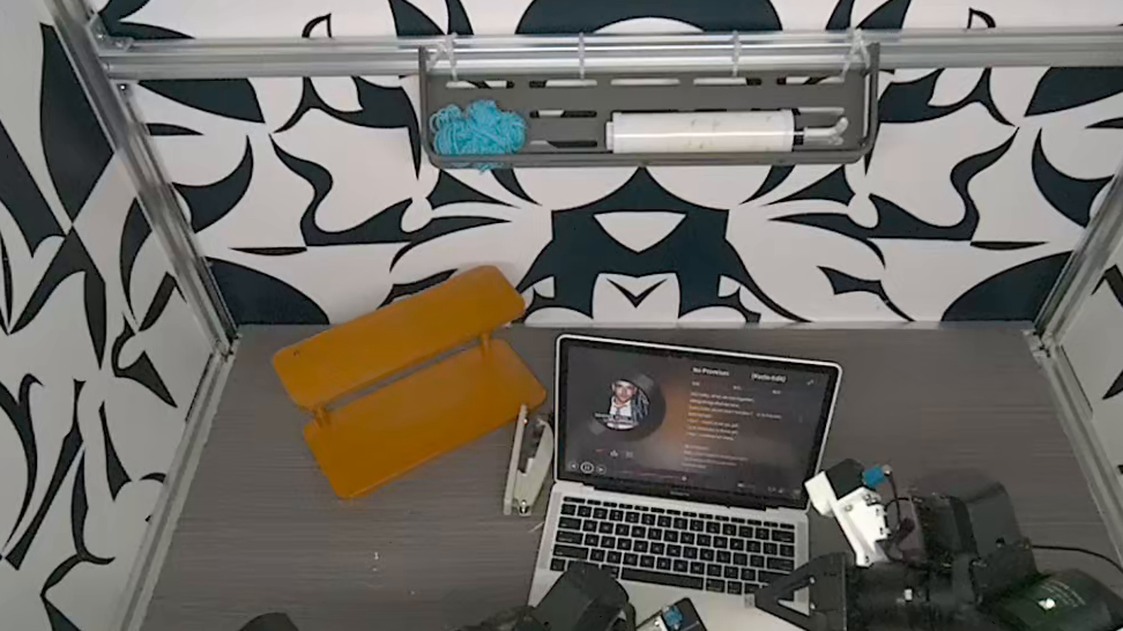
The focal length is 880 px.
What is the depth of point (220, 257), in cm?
116.2
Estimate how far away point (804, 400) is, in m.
0.933
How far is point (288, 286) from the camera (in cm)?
120.6
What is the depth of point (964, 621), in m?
0.602
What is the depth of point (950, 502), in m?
0.616
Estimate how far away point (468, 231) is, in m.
1.144
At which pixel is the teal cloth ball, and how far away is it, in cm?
(483, 133), 92.2 cm
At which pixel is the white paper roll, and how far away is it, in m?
(750, 136), 0.915 m
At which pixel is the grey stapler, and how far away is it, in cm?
(533, 439), 107.6 cm
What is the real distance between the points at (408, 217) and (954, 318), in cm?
78.4
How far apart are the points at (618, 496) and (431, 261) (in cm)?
40.6
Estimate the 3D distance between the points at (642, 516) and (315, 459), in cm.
40.6
